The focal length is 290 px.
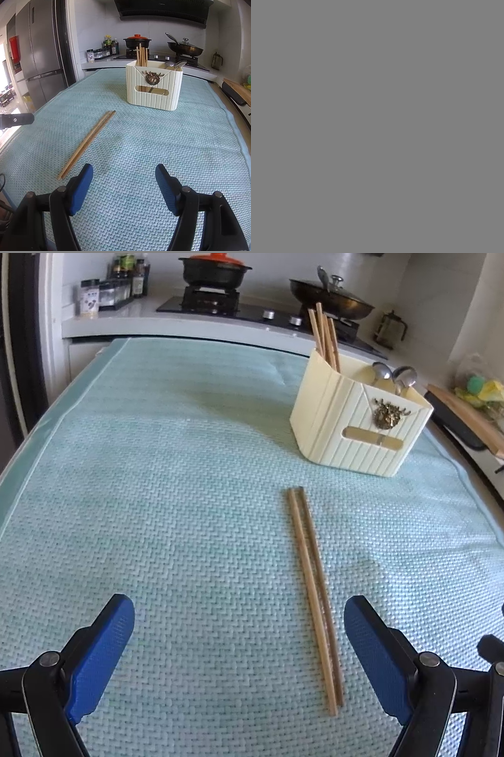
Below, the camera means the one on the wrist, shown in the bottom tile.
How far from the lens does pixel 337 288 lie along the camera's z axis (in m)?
0.796

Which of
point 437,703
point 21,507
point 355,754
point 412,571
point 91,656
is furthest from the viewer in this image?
point 412,571

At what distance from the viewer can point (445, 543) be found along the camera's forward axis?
1.111ft

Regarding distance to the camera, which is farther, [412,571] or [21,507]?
[412,571]

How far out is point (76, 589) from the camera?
0.195 m

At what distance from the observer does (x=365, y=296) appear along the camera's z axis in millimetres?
1051

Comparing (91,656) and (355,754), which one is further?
(355,754)

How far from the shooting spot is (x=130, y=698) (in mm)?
151

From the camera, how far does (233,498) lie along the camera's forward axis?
30.4 centimetres

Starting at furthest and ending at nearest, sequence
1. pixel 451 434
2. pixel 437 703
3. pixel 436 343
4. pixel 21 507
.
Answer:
pixel 436 343, pixel 451 434, pixel 21 507, pixel 437 703

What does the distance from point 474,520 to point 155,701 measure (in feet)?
1.714

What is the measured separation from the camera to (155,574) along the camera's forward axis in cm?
22.5

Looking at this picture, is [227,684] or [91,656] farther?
[227,684]

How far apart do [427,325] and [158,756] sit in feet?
4.706

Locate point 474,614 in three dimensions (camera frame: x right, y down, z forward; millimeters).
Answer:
(275, 128, 263)

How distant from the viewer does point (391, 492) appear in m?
0.386

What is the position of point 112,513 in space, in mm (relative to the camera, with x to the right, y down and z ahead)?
(-131, 7, 255)

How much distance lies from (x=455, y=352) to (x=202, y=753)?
1.271 m

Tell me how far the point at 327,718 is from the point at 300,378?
0.631 metres

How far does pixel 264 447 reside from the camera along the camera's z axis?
1.256 ft

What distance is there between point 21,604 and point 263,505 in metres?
0.250

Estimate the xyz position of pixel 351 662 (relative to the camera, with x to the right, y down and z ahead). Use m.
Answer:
(0.082, 0.126, 0.203)

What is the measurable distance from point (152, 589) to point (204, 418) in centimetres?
26.8
